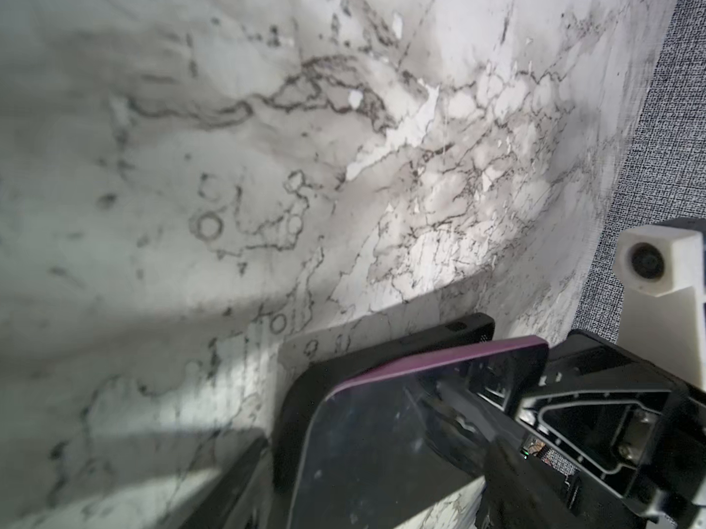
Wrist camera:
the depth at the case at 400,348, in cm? Approximately 12.5 cm
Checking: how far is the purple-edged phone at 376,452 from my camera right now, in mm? Approximately 113 mm
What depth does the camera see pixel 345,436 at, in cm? Approximately 10.1 cm
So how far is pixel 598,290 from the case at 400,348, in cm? Approximately 65.9 cm
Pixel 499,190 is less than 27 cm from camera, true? Yes
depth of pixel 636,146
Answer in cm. Approximately 55.1 cm
